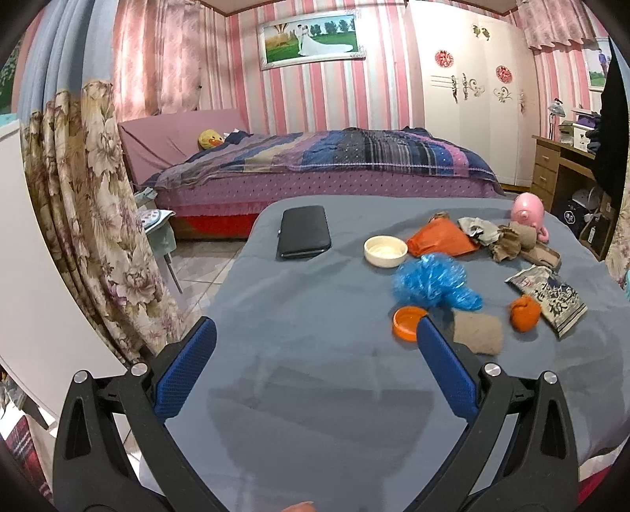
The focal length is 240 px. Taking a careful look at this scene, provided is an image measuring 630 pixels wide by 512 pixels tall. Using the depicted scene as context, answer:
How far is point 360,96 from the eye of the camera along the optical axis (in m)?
2.500

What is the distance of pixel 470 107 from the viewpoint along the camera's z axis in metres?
1.797

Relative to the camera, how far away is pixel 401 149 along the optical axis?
107.2cm

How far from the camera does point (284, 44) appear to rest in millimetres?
2233

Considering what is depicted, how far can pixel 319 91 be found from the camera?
2548 millimetres

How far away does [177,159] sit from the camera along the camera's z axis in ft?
5.591

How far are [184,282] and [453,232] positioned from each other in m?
1.278

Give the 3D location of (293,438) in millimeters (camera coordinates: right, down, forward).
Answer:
(-16, 140, 142)

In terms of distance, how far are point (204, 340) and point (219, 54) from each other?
3507 mm

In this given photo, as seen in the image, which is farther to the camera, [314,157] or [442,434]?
[314,157]

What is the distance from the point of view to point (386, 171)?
1.068 metres

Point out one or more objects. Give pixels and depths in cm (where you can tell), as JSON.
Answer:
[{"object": "crumpled blue plastic bag", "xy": [433, 281], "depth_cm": 22.2}, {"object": "orange lid", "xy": [408, 322], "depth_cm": 22.4}, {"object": "cardboard tube", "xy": [477, 333], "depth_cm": 17.6}, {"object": "grey-blue covered table", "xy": [315, 378], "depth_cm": 18.9}, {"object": "black phone", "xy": [303, 232], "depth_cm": 39.2}, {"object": "orange crumpled ball", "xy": [525, 312]}]

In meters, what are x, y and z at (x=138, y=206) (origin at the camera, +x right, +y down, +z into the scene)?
(-1.105, -0.275, 1.211)

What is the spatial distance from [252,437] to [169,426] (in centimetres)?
7.9

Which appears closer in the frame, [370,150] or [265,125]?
[370,150]

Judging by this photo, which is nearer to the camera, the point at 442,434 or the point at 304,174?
the point at 442,434

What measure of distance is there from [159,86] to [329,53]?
1998 millimetres

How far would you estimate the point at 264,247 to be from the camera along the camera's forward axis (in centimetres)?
39.0
